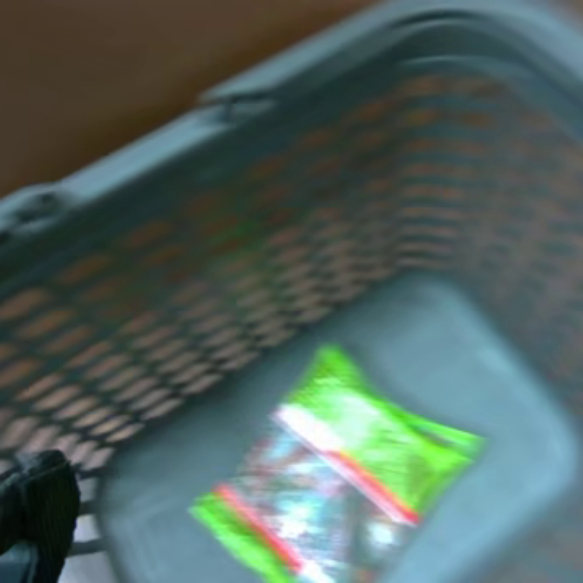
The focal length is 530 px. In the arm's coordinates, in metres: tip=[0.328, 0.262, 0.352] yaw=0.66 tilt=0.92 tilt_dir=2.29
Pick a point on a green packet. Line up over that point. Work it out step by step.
Green packet: pixel (352, 462)
Where the gripper would land: (373, 534)
Gap right in the image ≈ -0.016 m
Gap up in the image ≈ 0.051 m
Image right, in the arm's axes = (cos(yaw), sin(yaw)) = (cos(0.66), sin(0.66)) = (0.790, 0.613)
Image up, in the arm's axes = (-sin(yaw), cos(yaw)) = (-0.613, 0.790)
Move = gap right × image right + gap up × image up = -0.016 × (0.790, 0.613) + 0.051 × (-0.613, 0.790) = (-0.044, 0.030) m
Goal = tip + move = (0.328, 0.262) + (-0.044, 0.030) = (0.284, 0.292) m
Length of the move = √((-0.044)² + 0.030²) = 0.053 m
Lined up to begin with (within 0.02 m)? 0.053 ≥ 0.02, so no
